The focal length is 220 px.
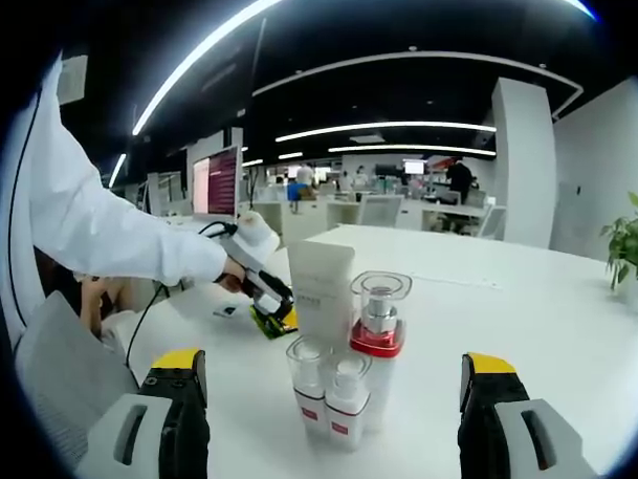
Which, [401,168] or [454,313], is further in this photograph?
[401,168]

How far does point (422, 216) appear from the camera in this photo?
2312 millimetres

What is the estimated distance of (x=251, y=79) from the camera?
0.44 metres

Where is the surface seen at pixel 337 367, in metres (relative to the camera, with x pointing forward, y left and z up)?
(0.124, -0.011, -0.082)

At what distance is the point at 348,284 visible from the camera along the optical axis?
0.483 feet

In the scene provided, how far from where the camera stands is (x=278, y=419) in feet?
0.59

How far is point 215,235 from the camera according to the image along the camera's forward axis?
13.03 inches

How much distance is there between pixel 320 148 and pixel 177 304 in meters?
5.30

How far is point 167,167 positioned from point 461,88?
19.675 ft

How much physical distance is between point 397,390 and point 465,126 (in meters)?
5.17

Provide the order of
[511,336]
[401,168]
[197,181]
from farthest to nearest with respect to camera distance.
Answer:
[401,168]
[197,181]
[511,336]

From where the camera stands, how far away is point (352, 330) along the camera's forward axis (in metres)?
0.15

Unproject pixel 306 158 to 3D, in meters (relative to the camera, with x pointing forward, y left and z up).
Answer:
(5.194, 0.329, 1.986)

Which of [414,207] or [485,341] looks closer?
[485,341]

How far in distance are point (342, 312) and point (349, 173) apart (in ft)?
17.82

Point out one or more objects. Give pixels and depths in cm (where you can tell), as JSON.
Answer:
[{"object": "clear-capped red-collared bottle", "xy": [379, 331]}, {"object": "white tube", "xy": [323, 295], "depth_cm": 15.9}]

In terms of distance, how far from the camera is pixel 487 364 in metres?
0.07

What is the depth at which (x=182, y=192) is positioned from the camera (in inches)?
166.91
